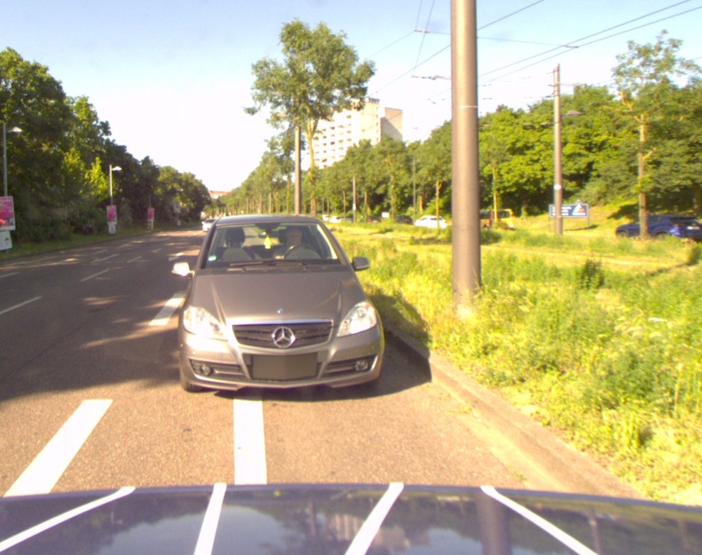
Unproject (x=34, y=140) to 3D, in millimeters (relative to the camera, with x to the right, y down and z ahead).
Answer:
(-19396, -8292, 27765)

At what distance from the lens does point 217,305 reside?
442 centimetres

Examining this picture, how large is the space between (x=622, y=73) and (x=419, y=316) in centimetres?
1922

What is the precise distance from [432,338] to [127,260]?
1665 centimetres

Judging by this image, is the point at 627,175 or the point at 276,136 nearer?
the point at 276,136

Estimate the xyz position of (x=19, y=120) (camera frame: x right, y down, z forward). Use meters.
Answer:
(-20.89, -9.75, 28.20)

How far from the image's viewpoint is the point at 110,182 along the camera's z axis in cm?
4647

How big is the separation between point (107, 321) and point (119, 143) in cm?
5551

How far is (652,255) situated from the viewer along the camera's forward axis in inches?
723

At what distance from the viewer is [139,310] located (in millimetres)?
9114

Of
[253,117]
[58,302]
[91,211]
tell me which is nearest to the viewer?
[58,302]

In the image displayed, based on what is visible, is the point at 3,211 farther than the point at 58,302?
Yes

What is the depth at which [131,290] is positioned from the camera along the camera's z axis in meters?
11.6

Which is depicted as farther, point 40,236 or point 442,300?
point 40,236

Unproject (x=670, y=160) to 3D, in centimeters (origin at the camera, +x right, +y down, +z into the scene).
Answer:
(1879, -753, 3771)

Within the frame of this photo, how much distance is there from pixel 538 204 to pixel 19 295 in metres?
52.7

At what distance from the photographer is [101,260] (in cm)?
2017

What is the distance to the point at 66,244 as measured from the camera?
96.8 feet

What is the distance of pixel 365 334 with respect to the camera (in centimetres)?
469

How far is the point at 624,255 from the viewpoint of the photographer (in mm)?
18958

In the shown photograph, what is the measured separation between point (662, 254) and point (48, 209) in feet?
126

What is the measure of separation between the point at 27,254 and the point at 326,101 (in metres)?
16.4

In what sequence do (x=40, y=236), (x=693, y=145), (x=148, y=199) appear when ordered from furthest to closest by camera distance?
(x=148, y=199), (x=693, y=145), (x=40, y=236)
